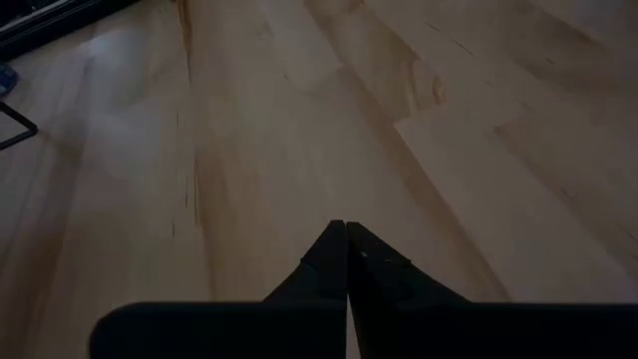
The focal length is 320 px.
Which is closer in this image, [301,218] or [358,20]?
[301,218]

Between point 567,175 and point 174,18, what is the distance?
44.1cm

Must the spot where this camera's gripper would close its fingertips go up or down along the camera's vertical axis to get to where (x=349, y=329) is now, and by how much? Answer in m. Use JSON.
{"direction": "down", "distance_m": 0.049}

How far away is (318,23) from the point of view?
0.998ft

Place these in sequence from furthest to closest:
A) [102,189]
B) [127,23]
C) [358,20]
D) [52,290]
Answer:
[127,23] > [358,20] > [102,189] > [52,290]

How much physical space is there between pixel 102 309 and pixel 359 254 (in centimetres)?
18.8

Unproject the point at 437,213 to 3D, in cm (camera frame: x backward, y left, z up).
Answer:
(-16.9, -6.1, -1.6)

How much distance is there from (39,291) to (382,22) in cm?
32.6

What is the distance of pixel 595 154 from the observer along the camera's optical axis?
0.164m

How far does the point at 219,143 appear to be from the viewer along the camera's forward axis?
246 mm

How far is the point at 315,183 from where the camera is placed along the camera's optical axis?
0.201 meters

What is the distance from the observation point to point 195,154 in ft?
0.811

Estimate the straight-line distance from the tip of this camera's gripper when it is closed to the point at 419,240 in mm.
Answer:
68

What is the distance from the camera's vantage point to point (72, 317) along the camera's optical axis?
0.637 ft

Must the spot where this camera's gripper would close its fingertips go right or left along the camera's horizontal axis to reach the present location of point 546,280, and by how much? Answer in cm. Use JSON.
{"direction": "right", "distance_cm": 8.8}

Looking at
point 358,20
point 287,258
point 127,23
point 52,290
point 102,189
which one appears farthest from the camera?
point 127,23

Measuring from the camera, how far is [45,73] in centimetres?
41.8

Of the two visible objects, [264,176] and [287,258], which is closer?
[287,258]

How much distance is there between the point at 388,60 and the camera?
24.8 cm

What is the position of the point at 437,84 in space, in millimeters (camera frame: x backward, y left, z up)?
(-221, -80, 67)

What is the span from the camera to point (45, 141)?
0.321 m

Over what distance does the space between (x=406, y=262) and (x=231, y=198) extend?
158mm

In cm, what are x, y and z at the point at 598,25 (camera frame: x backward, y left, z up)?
(-21.1, -18.3, 10.3)

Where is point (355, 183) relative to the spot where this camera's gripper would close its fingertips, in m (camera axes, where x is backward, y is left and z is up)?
(-0.084, -0.010, 0.018)

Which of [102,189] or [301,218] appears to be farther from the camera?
[102,189]

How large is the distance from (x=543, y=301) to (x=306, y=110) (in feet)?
0.597

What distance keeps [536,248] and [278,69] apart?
0.753 feet
